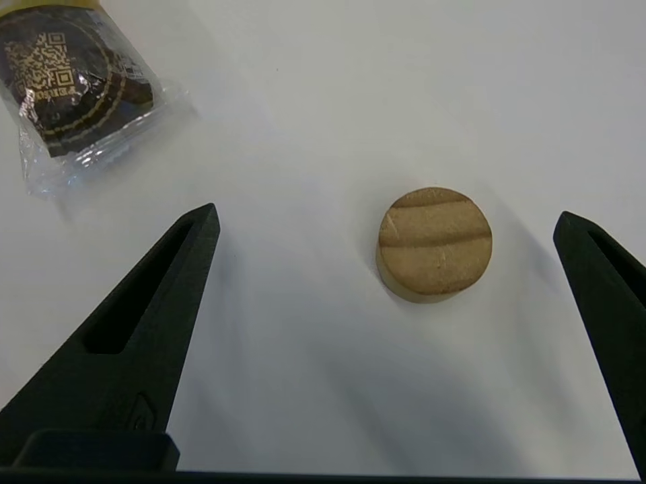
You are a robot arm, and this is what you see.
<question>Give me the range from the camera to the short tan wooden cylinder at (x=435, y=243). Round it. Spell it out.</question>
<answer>Twelve centimetres</answer>
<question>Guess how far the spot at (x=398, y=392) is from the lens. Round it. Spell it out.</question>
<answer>Fourteen centimetres</answer>
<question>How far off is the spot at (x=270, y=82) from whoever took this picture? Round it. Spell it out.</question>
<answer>Eighteen centimetres</answer>
